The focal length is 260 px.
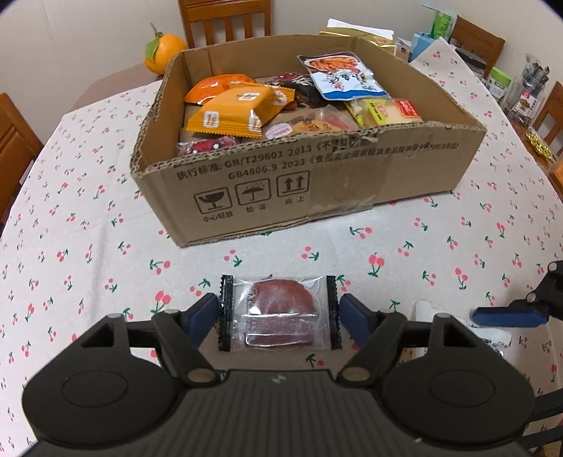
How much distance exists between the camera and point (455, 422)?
3.6 cm

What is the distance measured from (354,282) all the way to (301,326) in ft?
0.161

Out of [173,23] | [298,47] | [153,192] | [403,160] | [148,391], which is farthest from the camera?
[173,23]

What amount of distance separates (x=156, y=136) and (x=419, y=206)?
21.7 cm

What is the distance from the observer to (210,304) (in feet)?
0.437

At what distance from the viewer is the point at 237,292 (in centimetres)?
15.9

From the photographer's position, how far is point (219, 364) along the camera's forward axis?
0.142 metres

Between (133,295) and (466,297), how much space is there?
247 mm

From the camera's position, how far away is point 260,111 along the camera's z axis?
204mm

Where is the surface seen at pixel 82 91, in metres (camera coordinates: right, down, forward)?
(-0.999, -0.736, 0.900)

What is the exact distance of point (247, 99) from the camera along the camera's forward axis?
0.200 m

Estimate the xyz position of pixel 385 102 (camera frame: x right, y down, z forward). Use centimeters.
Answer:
(10.0, -12.5, 20.6)

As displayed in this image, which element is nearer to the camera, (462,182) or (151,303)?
(151,303)

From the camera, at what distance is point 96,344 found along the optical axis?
0.071 metres

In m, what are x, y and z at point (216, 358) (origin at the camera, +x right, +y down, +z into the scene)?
(-0.037, 0.074, 0.143)

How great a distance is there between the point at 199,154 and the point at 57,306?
0.180 metres

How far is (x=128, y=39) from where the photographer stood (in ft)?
2.559

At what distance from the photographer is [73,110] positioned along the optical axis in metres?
0.355

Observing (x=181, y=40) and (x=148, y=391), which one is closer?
(x=148, y=391)

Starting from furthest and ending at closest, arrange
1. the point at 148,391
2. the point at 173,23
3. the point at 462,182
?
1. the point at 173,23
2. the point at 462,182
3. the point at 148,391

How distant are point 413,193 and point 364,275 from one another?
8.7cm

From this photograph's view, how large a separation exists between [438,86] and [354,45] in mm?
176

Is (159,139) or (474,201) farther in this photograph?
(474,201)
